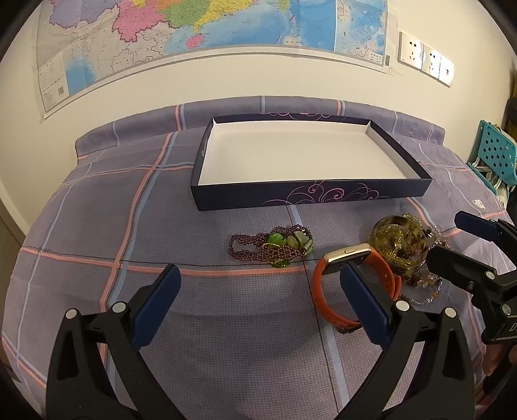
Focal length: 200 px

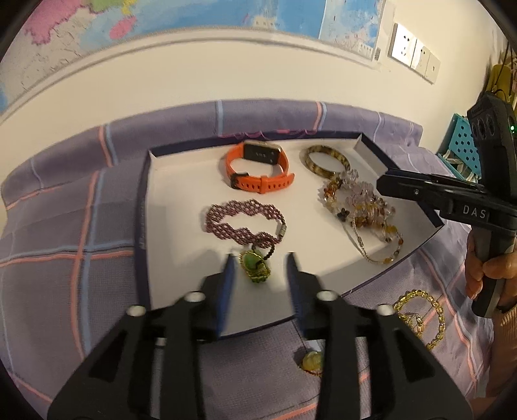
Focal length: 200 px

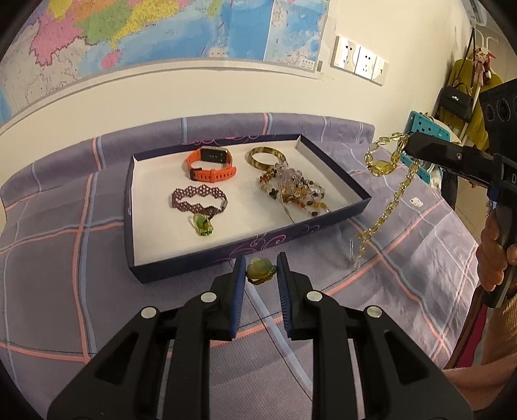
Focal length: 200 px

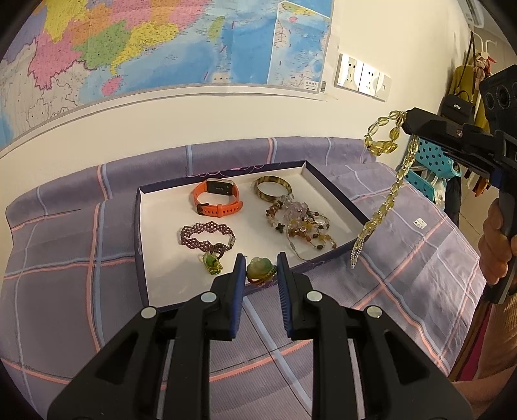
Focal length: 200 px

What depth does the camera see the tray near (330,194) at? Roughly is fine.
It's roughly 32 centimetres from the lens.
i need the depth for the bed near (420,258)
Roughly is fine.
25 centimetres, roughly.
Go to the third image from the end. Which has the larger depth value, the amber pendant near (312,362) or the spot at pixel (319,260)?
The spot at pixel (319,260) is the farther one.
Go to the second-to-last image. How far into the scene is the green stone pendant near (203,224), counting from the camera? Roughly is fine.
The green stone pendant near (203,224) sits about 20 centimetres away.
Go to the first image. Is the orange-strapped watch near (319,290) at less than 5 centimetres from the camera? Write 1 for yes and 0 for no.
0
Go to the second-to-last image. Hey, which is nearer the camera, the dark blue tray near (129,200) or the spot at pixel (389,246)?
Closer: the dark blue tray near (129,200)
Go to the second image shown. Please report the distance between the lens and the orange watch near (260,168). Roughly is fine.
The depth is 22 centimetres.
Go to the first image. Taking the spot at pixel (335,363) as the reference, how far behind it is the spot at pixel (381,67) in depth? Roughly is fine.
21 centimetres, approximately.
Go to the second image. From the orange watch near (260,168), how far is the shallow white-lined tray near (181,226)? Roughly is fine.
Around 11 centimetres.
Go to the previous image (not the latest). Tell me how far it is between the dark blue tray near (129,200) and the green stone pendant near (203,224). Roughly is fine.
Somewhere around 9 centimetres.
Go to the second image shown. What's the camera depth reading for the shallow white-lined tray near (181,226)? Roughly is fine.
Around 16 centimetres.
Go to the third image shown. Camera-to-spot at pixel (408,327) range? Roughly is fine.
About 14 centimetres from the camera.
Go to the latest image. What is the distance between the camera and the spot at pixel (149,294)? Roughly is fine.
Its depth is about 17 centimetres.
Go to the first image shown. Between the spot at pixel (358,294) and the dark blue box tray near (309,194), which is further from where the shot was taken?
The dark blue box tray near (309,194) is further.
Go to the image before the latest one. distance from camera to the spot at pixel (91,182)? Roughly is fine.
Close to 22 centimetres.
